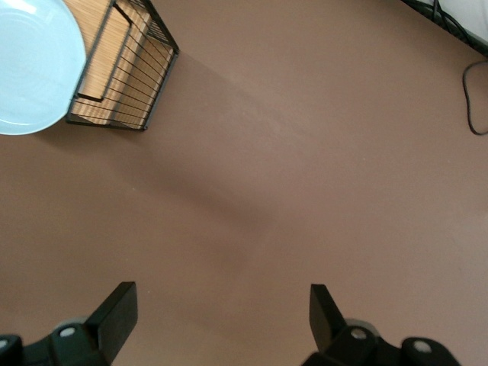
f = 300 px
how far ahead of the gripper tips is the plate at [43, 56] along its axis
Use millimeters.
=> 215 mm
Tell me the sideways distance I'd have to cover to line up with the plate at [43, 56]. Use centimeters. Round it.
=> 23 cm to the left
